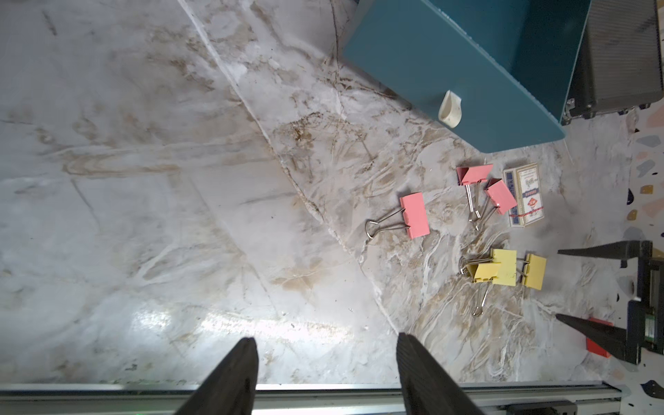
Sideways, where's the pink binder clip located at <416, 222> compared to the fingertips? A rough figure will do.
11 cm to the right
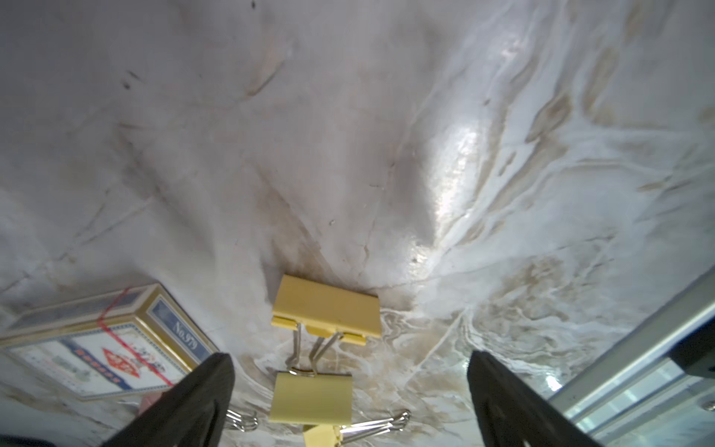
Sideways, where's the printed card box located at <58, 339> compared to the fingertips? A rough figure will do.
14 cm to the left
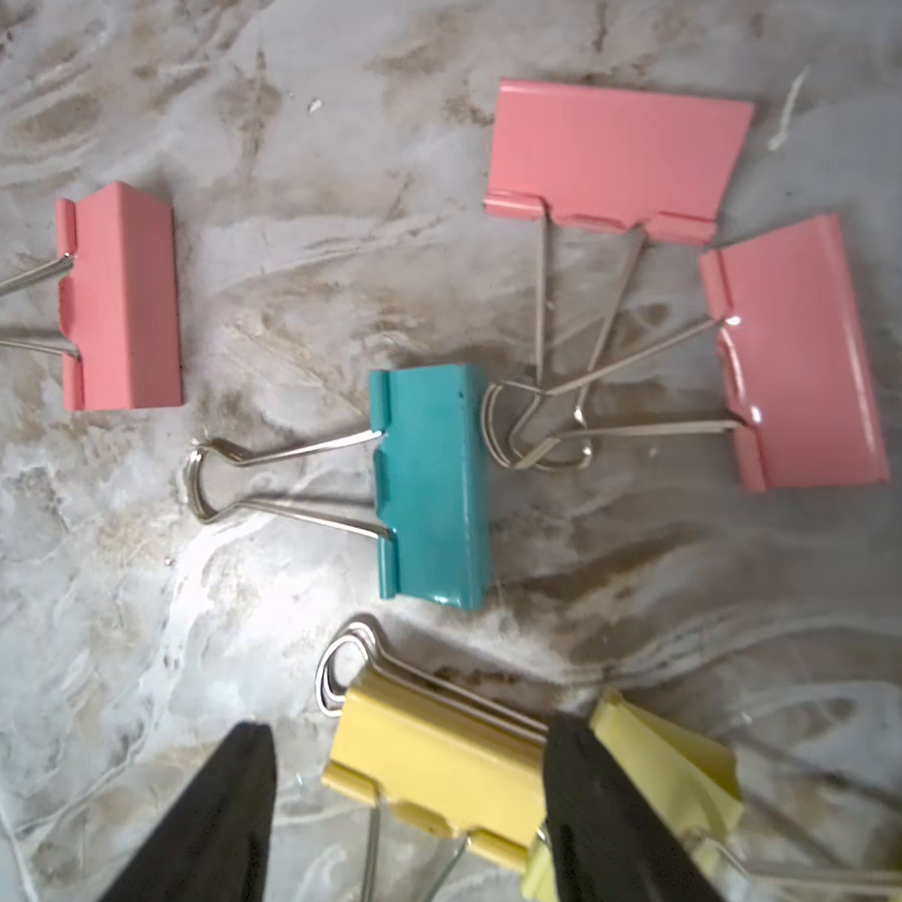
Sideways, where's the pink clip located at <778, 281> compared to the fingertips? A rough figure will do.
7 cm to the right
